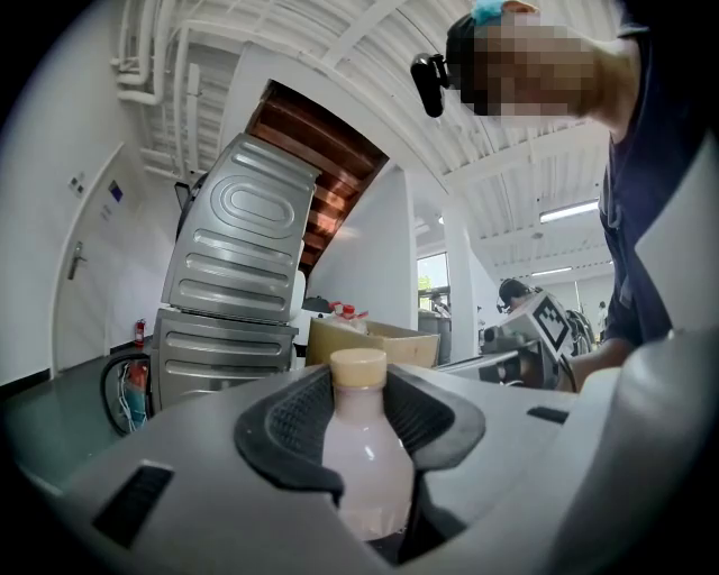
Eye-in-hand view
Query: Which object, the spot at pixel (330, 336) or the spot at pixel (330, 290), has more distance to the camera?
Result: Looks like the spot at pixel (330, 290).
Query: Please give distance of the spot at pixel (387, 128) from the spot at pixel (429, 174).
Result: Approximately 2.1 ft.
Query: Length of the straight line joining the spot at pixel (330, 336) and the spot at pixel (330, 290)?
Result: Around 3.8 ft, point to point.
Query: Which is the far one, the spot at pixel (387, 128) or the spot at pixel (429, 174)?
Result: The spot at pixel (429, 174), it's more distant.
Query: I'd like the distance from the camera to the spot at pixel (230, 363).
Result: Roughly 1.6 ft from the viewpoint.
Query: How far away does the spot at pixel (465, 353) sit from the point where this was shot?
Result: Estimated at 4.9 ft.
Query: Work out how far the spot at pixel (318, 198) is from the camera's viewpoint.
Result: Looks like 5.1 ft.
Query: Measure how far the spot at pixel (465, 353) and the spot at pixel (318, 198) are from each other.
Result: Best guess: 7.1 ft.
